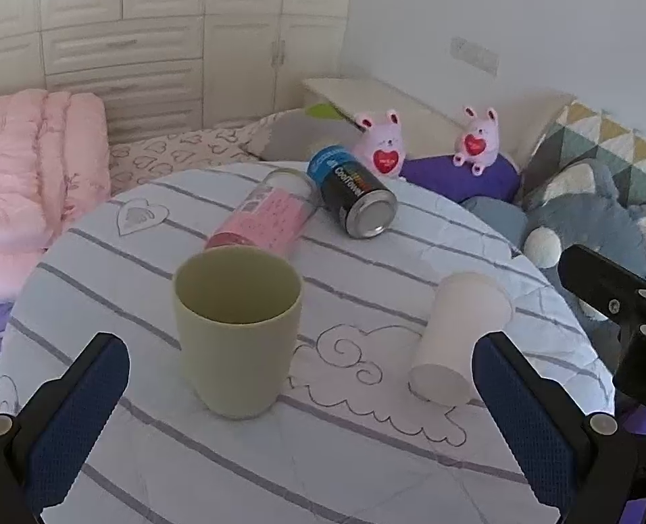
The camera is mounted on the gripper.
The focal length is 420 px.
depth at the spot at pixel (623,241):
28.2 inches
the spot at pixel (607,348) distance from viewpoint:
27.6 inches
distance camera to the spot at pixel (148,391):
11.1 inches
